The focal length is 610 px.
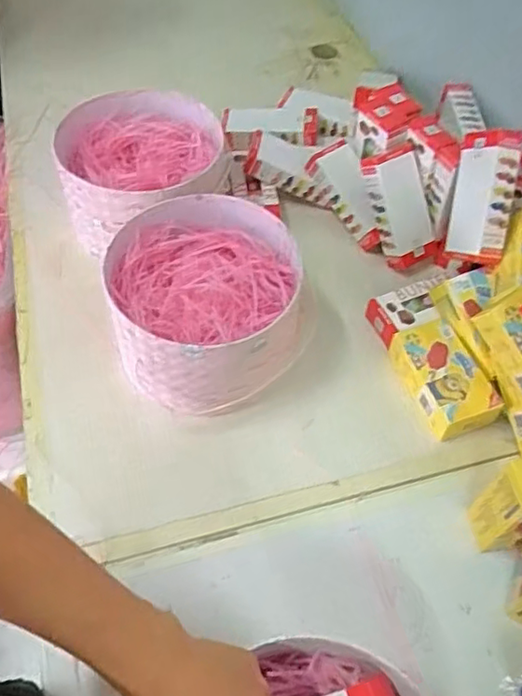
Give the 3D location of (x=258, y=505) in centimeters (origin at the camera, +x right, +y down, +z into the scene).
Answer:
(-0.3, 17.0, 67.1)

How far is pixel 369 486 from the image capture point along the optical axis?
689 mm

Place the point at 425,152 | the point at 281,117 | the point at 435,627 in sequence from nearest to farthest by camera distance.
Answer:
the point at 435,627, the point at 425,152, the point at 281,117

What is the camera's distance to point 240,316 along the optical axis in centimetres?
70.8

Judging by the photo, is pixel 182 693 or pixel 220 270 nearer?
pixel 182 693

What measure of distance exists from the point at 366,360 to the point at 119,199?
0.37 metres

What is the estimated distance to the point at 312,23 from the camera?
130.8 centimetres

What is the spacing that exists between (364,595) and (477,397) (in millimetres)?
252

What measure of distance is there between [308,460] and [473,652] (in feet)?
0.81

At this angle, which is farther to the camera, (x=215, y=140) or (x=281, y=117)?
(x=281, y=117)

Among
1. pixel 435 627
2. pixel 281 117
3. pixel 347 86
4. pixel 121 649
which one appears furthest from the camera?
pixel 347 86

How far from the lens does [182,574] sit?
2.068ft

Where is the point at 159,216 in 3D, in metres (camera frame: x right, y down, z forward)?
(-0.124, -0.161, 0.745)

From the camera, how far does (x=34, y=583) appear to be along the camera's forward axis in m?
0.36

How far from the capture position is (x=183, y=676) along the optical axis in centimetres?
37.6

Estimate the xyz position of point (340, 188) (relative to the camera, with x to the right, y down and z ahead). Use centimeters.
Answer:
(11.6, -23.1, 88.0)

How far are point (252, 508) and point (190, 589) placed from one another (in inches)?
4.02

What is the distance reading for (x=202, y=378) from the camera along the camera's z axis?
66.4 cm

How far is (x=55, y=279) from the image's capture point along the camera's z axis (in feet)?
2.78

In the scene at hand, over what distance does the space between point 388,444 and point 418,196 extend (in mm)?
348

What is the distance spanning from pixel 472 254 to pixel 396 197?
0.15 metres

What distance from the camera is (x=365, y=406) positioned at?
0.75 metres

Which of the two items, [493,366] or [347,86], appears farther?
[347,86]
